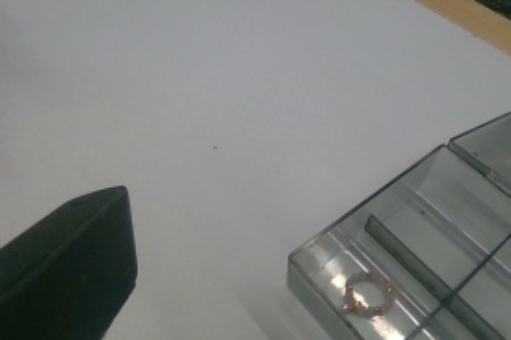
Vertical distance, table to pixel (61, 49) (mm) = 0
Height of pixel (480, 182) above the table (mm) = 38
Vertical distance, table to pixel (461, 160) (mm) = 43
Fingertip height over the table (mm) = 127
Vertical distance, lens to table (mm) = 219
